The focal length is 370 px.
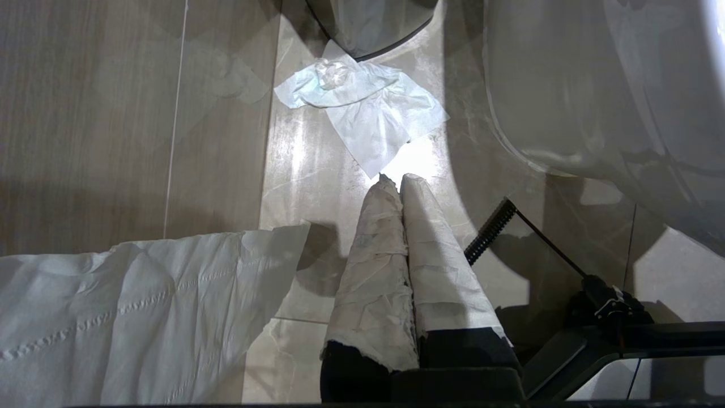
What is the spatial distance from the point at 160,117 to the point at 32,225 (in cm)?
13.2

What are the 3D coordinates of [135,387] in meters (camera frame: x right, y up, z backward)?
(-0.088, -0.070, -0.141)

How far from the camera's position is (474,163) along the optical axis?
0.612m

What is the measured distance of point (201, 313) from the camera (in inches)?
7.63

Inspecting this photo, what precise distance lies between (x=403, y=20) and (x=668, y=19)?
37.4 centimetres

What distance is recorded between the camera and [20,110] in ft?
0.610

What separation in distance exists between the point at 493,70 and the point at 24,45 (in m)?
0.551

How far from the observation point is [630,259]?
62.1 cm

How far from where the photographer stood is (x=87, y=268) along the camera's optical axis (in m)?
0.105

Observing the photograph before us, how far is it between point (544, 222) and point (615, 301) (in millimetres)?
196

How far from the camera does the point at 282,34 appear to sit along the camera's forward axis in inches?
23.79

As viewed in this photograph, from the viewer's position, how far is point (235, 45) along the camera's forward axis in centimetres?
43.5

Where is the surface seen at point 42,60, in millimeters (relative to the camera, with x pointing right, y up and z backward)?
(-170, 78, -194)

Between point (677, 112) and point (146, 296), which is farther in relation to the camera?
point (677, 112)

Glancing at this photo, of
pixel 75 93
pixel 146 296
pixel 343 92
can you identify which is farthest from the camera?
pixel 343 92

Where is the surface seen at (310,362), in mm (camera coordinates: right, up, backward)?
(-91, -262, -624)

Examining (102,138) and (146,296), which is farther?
(102,138)

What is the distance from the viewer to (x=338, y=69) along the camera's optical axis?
1.921 ft

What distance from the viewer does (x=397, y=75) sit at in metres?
0.602

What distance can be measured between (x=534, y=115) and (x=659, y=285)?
1.300 ft

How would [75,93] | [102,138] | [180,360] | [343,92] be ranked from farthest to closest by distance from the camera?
[343,92] > [102,138] > [75,93] > [180,360]

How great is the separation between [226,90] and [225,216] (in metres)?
0.150

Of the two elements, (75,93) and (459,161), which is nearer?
(75,93)
